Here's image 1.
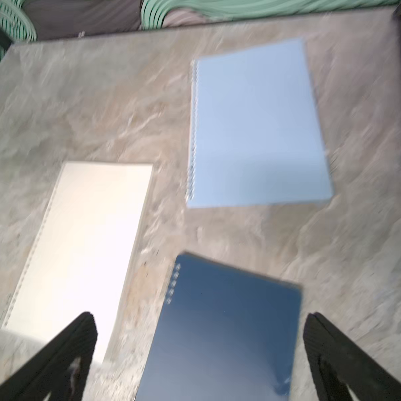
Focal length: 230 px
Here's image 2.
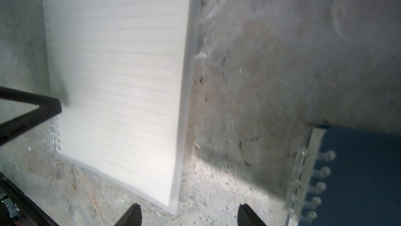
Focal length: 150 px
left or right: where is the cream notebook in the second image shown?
Left.
